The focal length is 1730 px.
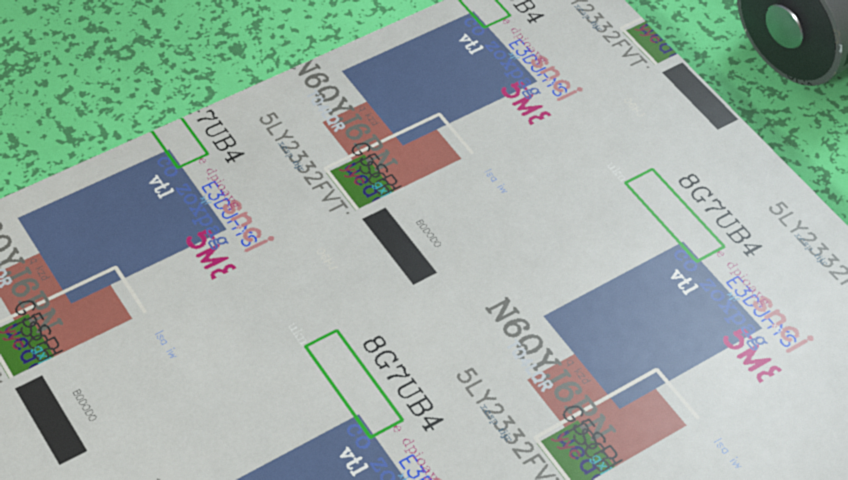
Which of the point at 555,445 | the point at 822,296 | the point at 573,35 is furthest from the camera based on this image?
the point at 573,35

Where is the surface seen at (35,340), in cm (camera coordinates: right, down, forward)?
(-8.0, 2.1, 35.7)

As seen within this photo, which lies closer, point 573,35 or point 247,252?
point 247,252

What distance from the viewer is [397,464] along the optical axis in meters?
0.341

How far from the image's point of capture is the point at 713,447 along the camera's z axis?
1.128 ft

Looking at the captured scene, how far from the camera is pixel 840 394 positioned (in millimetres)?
352

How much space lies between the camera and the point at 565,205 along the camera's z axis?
38.1cm

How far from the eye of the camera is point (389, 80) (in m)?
0.403

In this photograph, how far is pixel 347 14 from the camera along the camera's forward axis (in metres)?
0.432

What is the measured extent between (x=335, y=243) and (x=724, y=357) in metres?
0.086

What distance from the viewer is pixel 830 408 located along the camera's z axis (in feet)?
1.147

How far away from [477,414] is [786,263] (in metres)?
0.077

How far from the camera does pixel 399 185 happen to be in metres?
0.384

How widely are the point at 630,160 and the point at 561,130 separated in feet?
0.057

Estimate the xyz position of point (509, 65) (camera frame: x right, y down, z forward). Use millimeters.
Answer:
(20, -41, 406)

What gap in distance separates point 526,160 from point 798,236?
0.062 meters

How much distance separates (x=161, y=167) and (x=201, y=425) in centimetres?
6.8

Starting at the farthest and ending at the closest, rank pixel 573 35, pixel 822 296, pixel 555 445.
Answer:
pixel 573 35, pixel 822 296, pixel 555 445

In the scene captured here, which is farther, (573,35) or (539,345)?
(573,35)

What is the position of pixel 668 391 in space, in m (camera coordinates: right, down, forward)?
(0.050, 0.031, 0.352)

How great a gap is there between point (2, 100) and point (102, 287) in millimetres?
72

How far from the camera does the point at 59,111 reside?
1.349 ft
